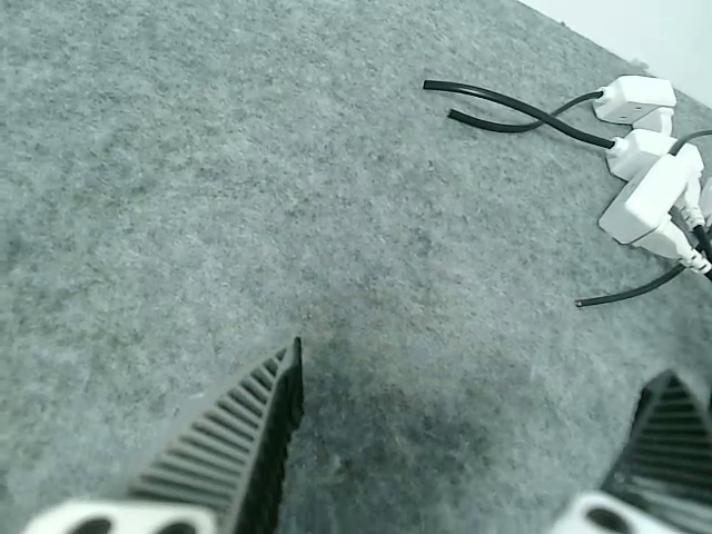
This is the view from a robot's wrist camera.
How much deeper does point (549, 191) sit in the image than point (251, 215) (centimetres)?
Approximately 8.2 cm
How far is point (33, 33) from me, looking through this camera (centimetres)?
Approximately 20.7 cm
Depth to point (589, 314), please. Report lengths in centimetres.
Approximately 25.3 cm
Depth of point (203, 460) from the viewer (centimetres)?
Approximately 8.7 cm
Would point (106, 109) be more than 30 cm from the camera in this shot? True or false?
False
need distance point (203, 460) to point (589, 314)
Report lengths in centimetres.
Approximately 22.1 cm
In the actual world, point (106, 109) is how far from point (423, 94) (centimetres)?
Approximately 16.7 cm
